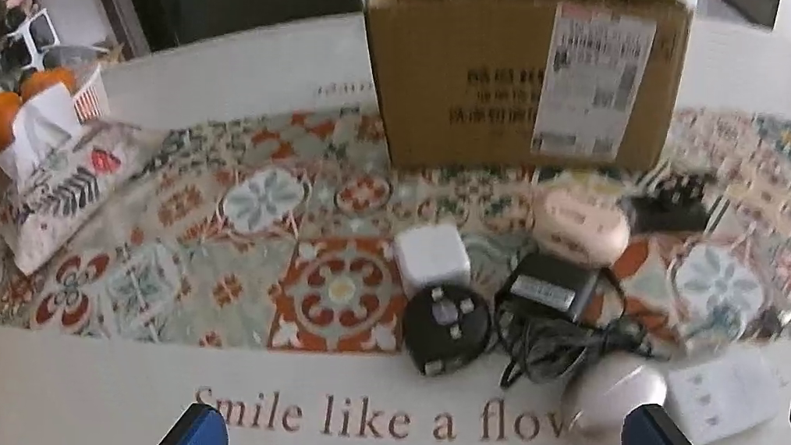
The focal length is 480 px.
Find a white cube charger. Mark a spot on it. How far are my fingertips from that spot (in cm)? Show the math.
Where the fingertips would meet: pixel (423, 397), depth ≈ 13.1 cm
White cube charger: pixel (431, 254), depth ≈ 31.3 cm
Forward = object depth − fingertip depth = 31.3 − 13.1 = 18.2 cm
Right of the fingertips ≈ 0.5 cm
Down from the fingertips ≈ -4.7 cm
Total distance = √(forward² + right² + down²) = √(18.2² + 0.5² + (-4.7)²) = 18.8 cm
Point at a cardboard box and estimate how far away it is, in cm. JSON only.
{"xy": [462, 28], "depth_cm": 29.7}
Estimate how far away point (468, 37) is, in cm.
30.2
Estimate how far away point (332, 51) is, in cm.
60.0
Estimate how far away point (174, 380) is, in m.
0.301
